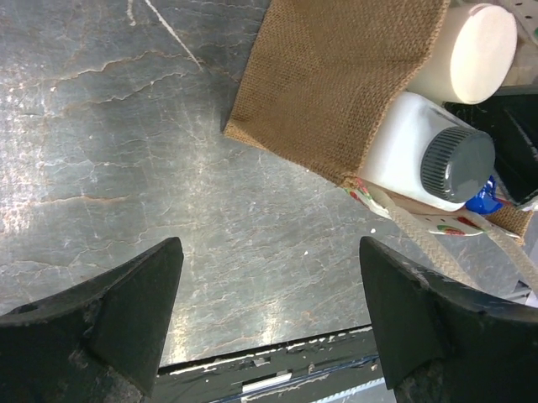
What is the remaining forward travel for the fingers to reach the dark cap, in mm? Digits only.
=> 28
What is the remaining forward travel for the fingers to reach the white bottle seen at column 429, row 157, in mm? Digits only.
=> 33
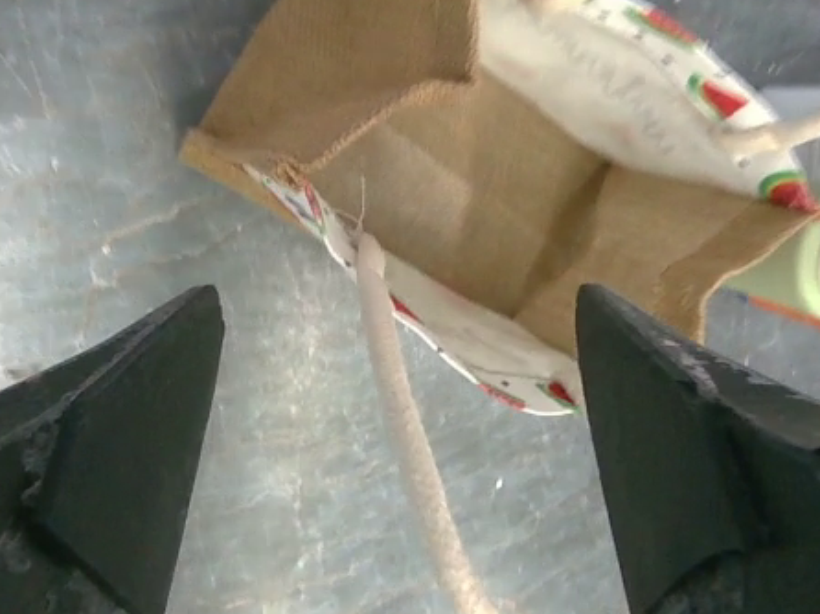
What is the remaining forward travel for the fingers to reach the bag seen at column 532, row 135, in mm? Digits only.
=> 211
